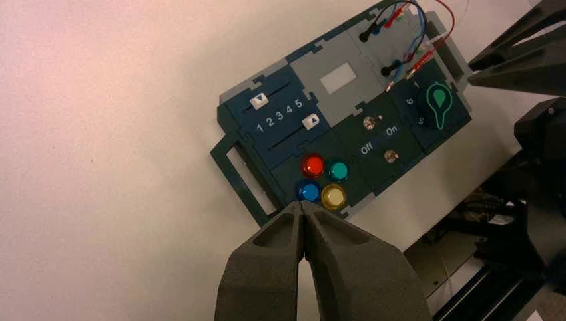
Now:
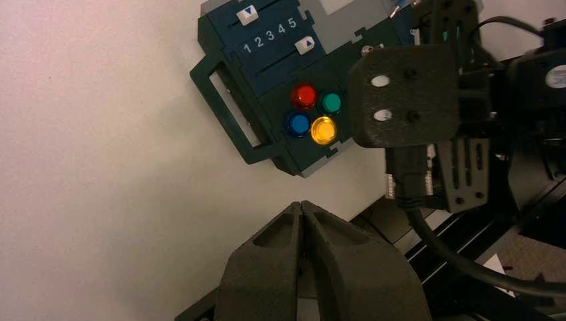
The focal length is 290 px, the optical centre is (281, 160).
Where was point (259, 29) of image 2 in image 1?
[269, 111]
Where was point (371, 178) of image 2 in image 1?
[386, 237]
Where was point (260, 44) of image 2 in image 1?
[271, 123]
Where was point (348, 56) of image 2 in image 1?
[351, 128]
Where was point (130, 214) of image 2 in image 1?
[153, 283]
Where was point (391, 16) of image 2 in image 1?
[387, 90]
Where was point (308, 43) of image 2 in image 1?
[313, 119]
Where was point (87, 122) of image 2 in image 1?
[119, 197]
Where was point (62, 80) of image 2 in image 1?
[101, 162]
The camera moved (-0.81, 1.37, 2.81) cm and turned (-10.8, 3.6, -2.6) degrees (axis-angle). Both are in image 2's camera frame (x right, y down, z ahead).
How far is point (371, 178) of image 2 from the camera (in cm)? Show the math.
Match in image 1: (386, 237)
Lens distortion: small
With the camera's turn undone = (386, 237) rotated by (10.8, -3.6, 2.6) degrees = (361, 184)
Disparity in x = 361 - 371 = -10 px
Pixels from centre = 361 - 281 = 80 px
Depth = (focal length * move right - pixels from centre * move ahead) / disparity = (290 * (-0.81) - 80 * 2.81) / (-10) = (-234.9 - 224.8) / (-10) = -459.7 / (-10) = 46.0 cm
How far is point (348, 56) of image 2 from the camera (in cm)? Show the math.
Match in image 1: (351, 128)
Lens distortion: small
With the camera's turn undone = (351, 128) rotated by (10.8, -3.6, 2.6) degrees = (337, 75)
Disparity in y = 75 - 56 = 19 px
Pixels from centre = 75 - 160 = -85 px
Depth = (focal length * move down - pixels from centre * move ahead) / disparity = (290 * 1.37 - (-85) * 2.81) / 19 = (397.3 - (-238.85)) / 19 = 636.15 / 19 = 33.5 cm
